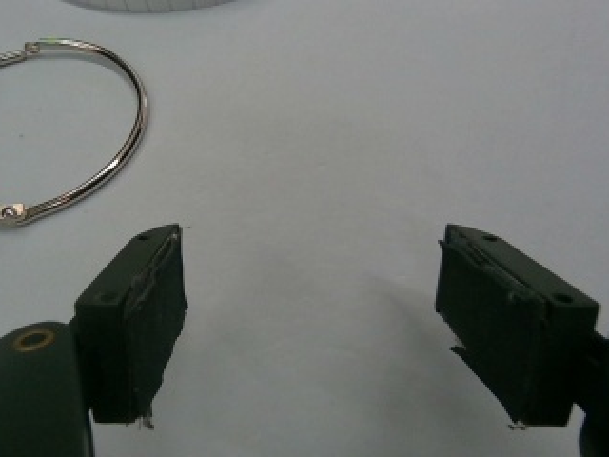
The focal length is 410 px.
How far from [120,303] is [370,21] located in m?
0.17

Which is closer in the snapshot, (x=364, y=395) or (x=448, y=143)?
(x=364, y=395)

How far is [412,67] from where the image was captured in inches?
6.60

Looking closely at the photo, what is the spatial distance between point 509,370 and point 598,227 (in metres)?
0.09

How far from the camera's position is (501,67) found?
0.17 meters

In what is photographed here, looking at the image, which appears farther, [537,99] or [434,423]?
[537,99]

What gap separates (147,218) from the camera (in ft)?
0.42

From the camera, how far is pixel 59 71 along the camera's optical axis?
0.16 meters

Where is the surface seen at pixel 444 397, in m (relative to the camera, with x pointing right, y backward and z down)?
(0.036, -0.108, 0.043)

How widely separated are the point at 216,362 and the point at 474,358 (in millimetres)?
63

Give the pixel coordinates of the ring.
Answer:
[54,134]

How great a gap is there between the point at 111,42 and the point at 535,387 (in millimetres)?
188

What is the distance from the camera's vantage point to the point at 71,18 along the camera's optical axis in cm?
17.7

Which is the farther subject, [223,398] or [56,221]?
[56,221]

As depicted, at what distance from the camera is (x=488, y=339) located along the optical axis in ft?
0.26

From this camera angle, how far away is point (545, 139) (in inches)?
5.97

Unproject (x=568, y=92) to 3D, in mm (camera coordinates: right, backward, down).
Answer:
(100, -164, -52)

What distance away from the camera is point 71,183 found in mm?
134
